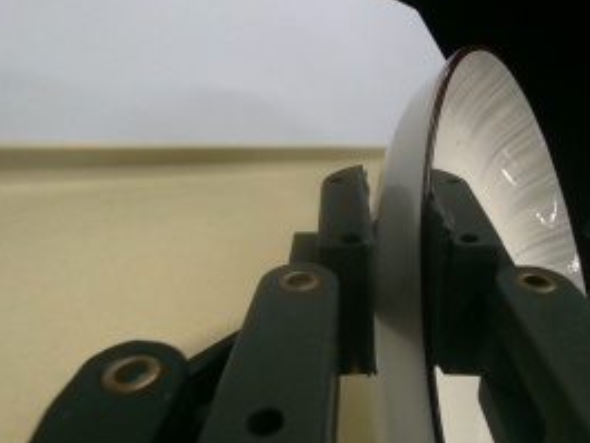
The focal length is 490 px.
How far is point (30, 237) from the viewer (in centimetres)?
17.2

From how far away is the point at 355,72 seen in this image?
1.342 feet

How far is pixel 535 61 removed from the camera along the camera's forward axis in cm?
113.7

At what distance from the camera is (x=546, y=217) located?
21.2cm

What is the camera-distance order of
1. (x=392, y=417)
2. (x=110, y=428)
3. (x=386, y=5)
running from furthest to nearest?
1. (x=386, y=5)
2. (x=392, y=417)
3. (x=110, y=428)

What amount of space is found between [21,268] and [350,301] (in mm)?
125

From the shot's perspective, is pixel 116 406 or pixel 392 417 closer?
pixel 116 406

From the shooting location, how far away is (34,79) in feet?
0.676

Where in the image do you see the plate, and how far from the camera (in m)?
(493, 165), 0.201 m

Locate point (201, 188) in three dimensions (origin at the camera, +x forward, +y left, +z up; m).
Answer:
(0.231, 0.042, 0.015)

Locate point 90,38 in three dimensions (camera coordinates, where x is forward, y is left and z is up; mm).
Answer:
(237, 94, 85)

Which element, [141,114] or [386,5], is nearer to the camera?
[141,114]

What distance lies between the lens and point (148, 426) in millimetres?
53

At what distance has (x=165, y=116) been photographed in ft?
0.792

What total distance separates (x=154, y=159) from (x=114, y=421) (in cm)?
17.2

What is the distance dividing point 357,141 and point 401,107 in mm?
107

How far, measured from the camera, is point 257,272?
0.745ft
